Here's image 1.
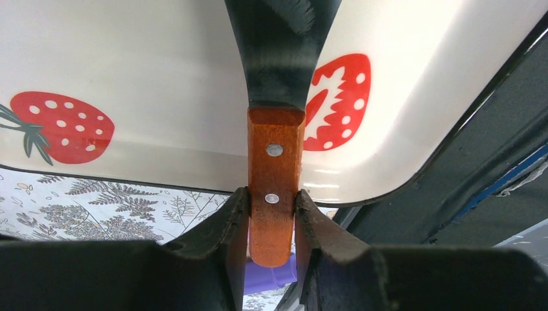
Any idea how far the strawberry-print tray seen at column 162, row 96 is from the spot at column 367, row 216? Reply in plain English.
I get 16.6 cm.

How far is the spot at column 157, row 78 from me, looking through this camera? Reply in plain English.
It's roughly 12.5 cm from the lens.

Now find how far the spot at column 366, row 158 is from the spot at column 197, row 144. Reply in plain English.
That's roughly 9.6 cm.

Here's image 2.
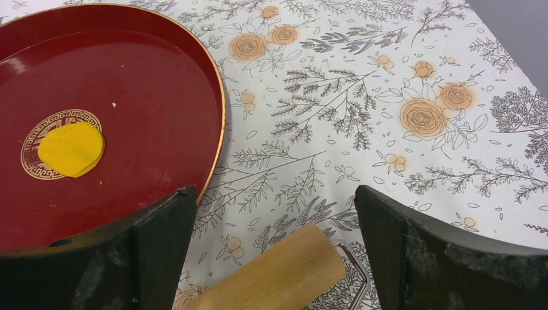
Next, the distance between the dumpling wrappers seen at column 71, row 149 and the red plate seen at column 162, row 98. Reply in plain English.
8.7 cm

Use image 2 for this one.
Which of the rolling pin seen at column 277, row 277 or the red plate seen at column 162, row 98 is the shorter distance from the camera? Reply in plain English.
The rolling pin is closer to the camera.

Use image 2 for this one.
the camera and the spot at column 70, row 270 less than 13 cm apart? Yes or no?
yes

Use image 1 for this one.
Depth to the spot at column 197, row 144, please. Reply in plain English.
15.7 cm.

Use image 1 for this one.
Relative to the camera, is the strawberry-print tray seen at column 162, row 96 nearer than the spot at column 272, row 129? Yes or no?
no

